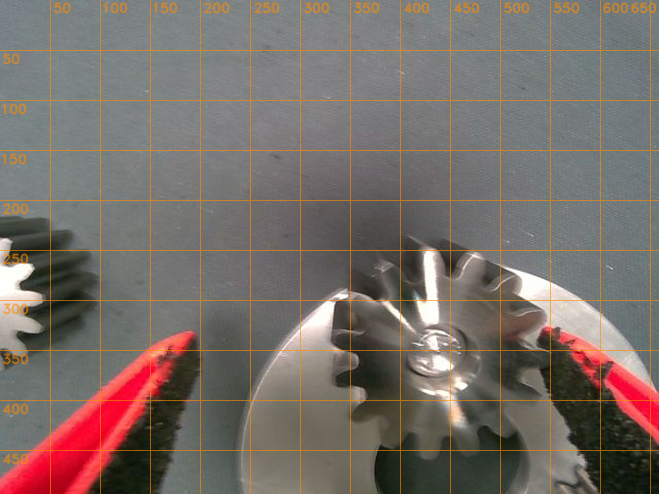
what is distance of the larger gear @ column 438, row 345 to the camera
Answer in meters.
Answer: 0.088 metres
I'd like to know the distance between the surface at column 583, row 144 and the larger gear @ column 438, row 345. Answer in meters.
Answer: 0.084 metres
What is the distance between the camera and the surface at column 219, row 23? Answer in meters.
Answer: 0.116 metres
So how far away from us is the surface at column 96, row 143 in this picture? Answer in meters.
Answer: 0.121 metres
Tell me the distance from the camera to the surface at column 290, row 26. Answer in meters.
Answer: 0.117 metres
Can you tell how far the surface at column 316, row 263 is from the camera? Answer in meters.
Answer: 0.126 metres
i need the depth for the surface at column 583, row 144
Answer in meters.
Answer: 0.123 metres
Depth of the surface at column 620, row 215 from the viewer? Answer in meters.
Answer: 0.126 metres
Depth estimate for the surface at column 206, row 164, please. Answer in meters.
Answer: 0.121 metres
